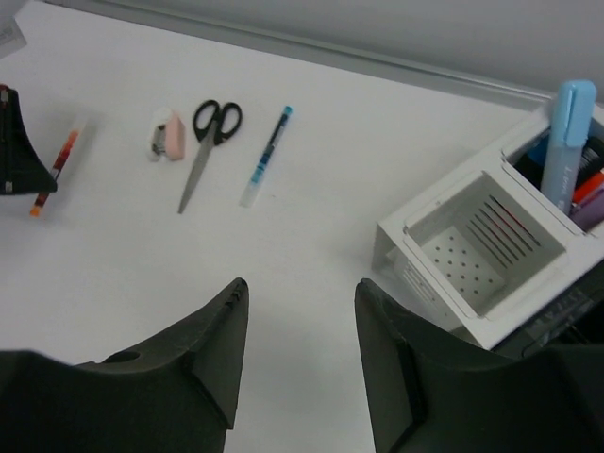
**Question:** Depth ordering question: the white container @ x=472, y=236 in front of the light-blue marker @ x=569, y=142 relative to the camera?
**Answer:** No

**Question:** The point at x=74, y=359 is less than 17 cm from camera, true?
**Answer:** No

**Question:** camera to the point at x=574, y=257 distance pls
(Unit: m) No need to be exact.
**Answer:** 0.24 m

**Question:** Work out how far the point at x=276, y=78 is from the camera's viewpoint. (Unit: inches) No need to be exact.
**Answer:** 19 in

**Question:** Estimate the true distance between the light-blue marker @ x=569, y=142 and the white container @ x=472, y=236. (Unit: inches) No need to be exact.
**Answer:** 4 in

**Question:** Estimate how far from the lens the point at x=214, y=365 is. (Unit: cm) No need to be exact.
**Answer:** 9 cm

